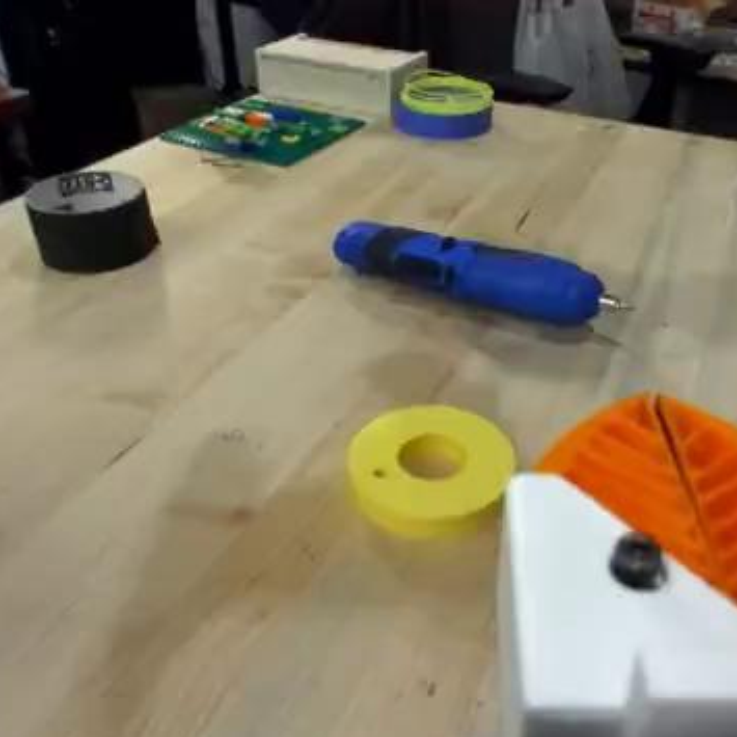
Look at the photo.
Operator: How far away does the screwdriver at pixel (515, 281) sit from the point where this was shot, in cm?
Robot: About 52.5 centimeters.
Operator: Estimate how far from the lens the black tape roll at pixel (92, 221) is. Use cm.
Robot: 55.5 centimeters, roughly.
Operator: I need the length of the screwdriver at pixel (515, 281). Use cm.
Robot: 22.8 centimeters end to end.
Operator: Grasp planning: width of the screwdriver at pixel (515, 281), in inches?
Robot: About 1.7 inches across.
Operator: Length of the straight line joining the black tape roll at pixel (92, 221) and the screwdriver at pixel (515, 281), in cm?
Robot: The distance is about 31.4 centimeters.
